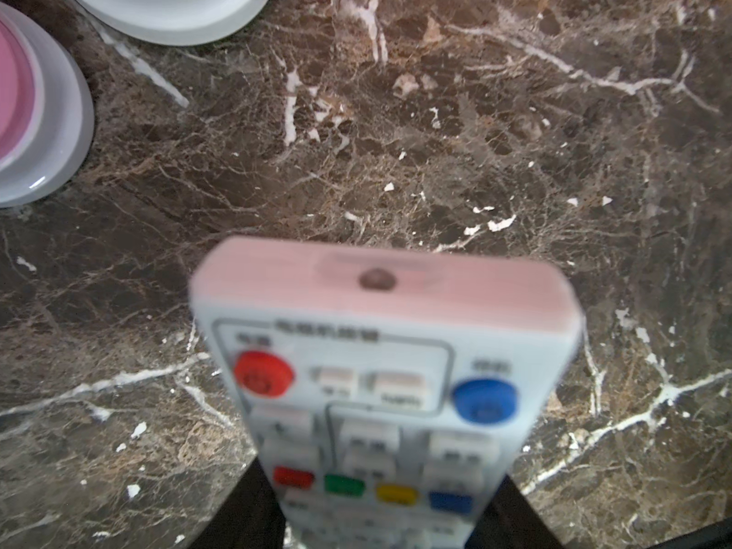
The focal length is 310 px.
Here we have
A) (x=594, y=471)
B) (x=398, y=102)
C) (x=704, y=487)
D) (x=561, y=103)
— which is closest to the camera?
(x=398, y=102)

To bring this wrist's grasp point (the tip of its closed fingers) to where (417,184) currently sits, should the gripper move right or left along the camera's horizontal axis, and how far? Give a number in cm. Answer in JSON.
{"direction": "right", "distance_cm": 3.1}

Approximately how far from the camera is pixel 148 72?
0.16 metres

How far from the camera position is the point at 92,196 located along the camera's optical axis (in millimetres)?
159

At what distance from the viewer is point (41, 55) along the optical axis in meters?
0.13

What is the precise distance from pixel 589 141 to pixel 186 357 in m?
0.29

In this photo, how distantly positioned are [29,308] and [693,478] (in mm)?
462

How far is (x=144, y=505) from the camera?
0.572 feet

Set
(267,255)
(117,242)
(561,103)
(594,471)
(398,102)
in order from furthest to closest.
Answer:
(594,471) → (561,103) → (398,102) → (117,242) → (267,255)

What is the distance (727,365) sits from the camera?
0.25 metres

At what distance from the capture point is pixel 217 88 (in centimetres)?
16.6

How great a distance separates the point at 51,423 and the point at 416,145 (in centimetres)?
24.3

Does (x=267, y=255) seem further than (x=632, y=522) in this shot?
No

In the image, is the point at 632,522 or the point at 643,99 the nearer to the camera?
the point at 643,99

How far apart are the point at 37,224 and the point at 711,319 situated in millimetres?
452

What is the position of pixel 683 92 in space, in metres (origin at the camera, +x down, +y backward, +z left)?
(-0.129, -0.223, -0.241)

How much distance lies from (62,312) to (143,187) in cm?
7.1

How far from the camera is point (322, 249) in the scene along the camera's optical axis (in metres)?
0.04

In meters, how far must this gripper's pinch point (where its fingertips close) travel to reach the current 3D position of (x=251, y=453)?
0.12

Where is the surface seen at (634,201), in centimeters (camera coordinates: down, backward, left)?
(-5.0, -22.1, -19.8)

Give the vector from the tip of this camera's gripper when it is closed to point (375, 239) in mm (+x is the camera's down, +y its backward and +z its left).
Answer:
(-69, -92, -5)

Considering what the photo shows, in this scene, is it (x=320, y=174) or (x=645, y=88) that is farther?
(x=645, y=88)

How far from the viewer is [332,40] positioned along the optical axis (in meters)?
0.17

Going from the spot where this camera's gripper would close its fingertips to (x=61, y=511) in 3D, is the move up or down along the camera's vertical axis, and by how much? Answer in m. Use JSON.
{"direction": "down", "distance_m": 0.067}

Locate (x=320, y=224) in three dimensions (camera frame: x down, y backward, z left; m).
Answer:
(-0.028, -0.181, 0.027)

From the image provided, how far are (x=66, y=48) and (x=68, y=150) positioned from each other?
0.05 metres

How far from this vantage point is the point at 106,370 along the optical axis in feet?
0.55
